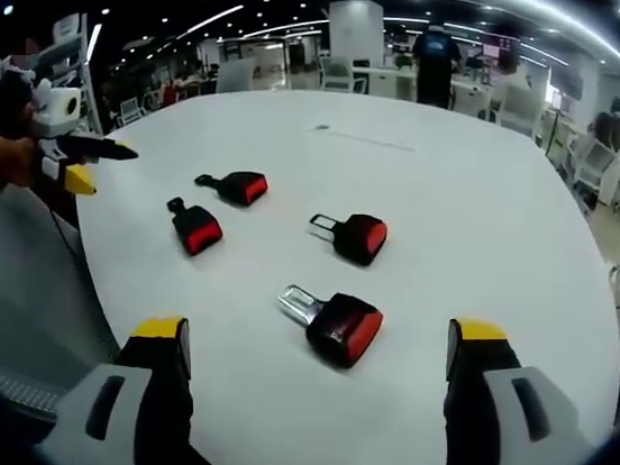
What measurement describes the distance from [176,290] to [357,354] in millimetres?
196

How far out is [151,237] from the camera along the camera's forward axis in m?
0.298

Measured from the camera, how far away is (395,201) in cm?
33.0

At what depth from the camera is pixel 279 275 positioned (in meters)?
0.241

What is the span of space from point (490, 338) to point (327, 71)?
135.02 inches

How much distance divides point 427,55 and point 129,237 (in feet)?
9.483

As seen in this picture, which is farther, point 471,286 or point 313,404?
point 471,286

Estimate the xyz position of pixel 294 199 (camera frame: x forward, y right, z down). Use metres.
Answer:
(0.347, -0.022, -0.049)

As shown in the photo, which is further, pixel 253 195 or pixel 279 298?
pixel 253 195

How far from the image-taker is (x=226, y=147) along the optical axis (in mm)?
551

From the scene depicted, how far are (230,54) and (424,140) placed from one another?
6.838 metres

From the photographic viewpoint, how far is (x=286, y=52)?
484.0 centimetres

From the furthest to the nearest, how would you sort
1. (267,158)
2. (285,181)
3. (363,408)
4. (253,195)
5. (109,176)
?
(109,176)
(267,158)
(285,181)
(253,195)
(363,408)

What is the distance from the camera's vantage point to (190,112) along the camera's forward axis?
1091 millimetres

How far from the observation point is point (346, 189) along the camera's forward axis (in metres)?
0.360

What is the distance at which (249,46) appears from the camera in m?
4.847

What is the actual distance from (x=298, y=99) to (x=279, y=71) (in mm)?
5130

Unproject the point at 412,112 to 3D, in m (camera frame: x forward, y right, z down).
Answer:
(0.781, 0.404, -0.462)

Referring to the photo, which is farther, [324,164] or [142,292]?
[324,164]

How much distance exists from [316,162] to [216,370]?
0.385m

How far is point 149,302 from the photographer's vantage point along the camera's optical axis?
0.213 m

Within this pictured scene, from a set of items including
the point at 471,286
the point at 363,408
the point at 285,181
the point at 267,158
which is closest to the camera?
the point at 363,408

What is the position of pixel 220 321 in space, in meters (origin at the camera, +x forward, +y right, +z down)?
(0.200, -0.083, 0.084)
